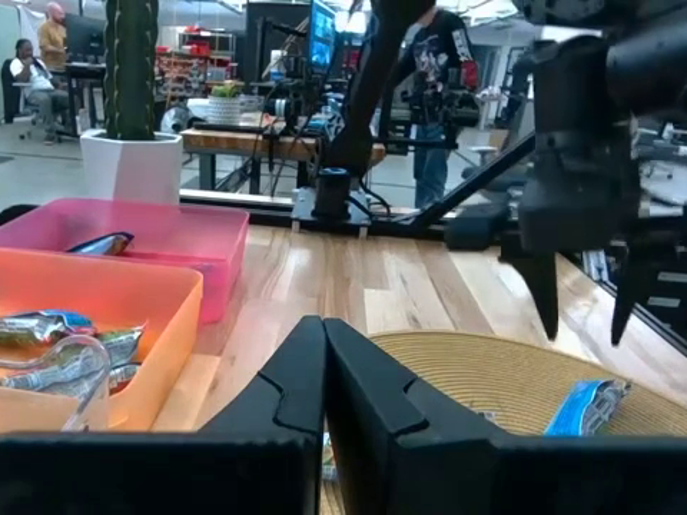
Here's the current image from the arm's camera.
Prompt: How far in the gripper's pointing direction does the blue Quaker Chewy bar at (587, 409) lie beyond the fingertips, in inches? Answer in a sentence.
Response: Looking down the gripper's axis, the fingertips are behind the blue Quaker Chewy bar at (587, 409) by 8 in.

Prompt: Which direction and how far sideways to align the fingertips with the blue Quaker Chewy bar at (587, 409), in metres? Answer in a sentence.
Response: Centering the tool tip on the blue Quaker Chewy bar at (587, 409) calls for a sideways translation of 0.22 m right.

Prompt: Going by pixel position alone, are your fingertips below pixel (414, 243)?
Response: Yes.

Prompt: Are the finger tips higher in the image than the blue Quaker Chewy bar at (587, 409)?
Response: Yes.

